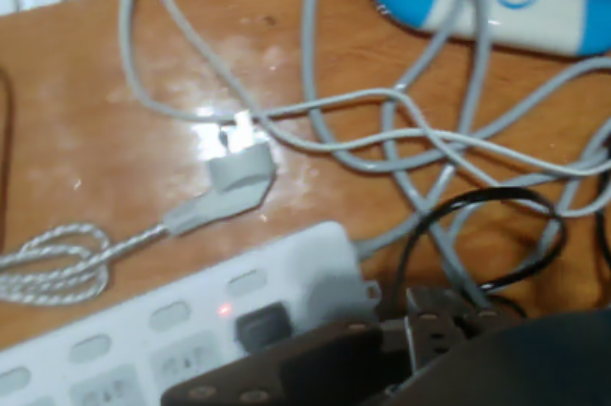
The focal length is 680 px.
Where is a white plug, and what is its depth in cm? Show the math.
Location: (243, 168)
Endpoints: (209, 174), (254, 207)
Span in the image = sqrt((254 - 209)^2 + (207 - 174)^2) = 56 px
Actual span ≈ 3.0 cm
Distance = focal length * actual span / span in the image = 680 * 3.0 / 56 = 36.4 cm
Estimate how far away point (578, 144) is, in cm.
40.9
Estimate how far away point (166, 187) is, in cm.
38.8
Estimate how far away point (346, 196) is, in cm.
39.5
